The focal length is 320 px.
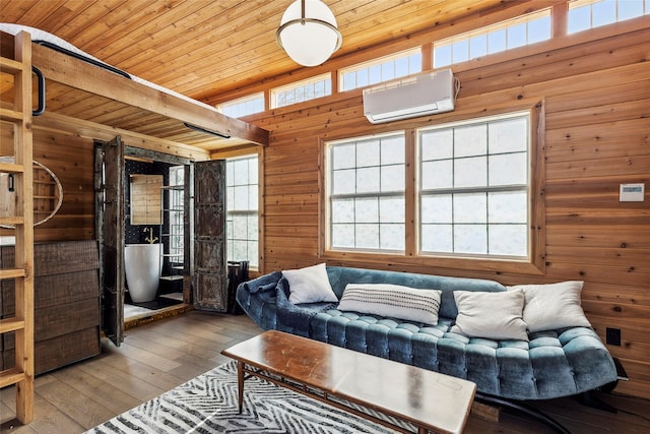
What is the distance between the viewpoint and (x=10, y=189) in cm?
211

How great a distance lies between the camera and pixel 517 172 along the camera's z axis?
9.47ft

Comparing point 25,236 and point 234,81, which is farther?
point 234,81

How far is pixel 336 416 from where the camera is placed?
2.05 m

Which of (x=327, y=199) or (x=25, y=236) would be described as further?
(x=327, y=199)

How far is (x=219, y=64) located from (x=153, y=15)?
996 mm

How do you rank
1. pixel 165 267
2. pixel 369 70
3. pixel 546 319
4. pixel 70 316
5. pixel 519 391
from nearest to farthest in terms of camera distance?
pixel 519 391
pixel 546 319
pixel 70 316
pixel 369 70
pixel 165 267

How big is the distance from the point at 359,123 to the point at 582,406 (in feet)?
10.1

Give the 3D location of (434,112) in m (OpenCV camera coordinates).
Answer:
(1.06, -1.02, 3.10)

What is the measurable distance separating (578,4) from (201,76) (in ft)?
13.1

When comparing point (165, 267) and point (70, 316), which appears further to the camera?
point (165, 267)

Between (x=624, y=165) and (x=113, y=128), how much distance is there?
4938 mm

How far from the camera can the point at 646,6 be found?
239 cm

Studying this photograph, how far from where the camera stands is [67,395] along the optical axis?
2.29 m

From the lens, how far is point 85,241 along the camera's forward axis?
9.32 feet

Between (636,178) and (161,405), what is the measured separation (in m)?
3.78

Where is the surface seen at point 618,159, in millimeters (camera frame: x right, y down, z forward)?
(2241, -443, 2434)

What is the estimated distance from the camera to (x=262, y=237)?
4324 mm

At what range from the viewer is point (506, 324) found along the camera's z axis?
88.8 inches

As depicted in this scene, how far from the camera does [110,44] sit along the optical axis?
3.31m

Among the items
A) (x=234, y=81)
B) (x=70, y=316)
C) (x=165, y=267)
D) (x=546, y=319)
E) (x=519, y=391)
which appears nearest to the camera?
(x=519, y=391)

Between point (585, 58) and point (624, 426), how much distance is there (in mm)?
2651

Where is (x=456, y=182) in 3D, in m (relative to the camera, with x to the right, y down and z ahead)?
(1.30, -0.34, 3.16)
